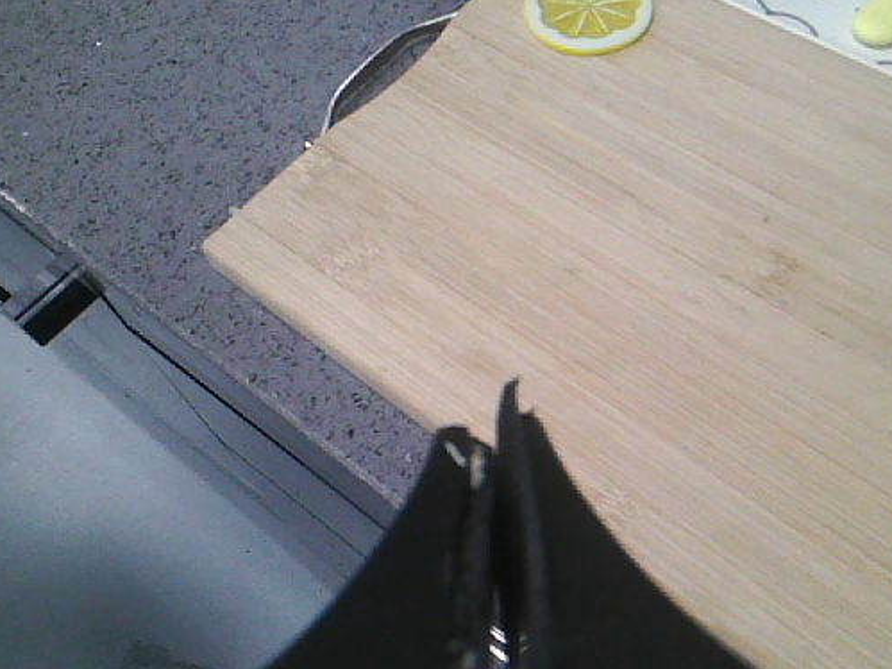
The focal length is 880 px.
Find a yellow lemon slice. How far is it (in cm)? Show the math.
Position in the image: (590, 9)
Edges: (524, 9), (651, 9)
Size in pixels = 651 - 524 = 127 px
Physical size: about 5.8 cm
Depth = focal length * physical size / size in pixels = 880 * 5.8 / 127 = 40.2 cm
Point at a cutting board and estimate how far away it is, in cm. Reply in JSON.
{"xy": [753, 265], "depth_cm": 33.1}
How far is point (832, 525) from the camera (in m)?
0.278
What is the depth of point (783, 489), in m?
0.284
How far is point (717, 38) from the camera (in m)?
0.396
